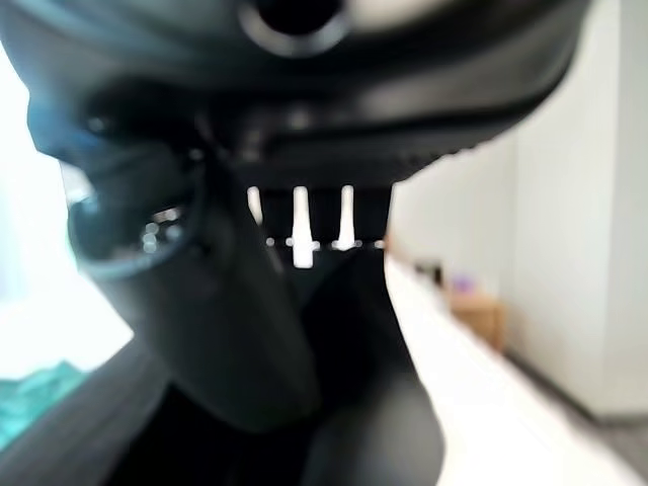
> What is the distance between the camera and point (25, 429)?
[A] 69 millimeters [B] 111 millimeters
A
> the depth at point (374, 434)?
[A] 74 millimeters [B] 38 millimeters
A
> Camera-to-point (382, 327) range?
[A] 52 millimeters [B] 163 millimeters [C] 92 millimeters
C
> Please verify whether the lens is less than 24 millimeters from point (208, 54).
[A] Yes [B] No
B
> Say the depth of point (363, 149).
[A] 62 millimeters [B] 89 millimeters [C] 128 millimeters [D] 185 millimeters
A
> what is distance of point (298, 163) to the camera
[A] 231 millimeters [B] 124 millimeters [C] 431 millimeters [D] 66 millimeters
D
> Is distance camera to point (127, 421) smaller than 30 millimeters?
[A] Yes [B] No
B
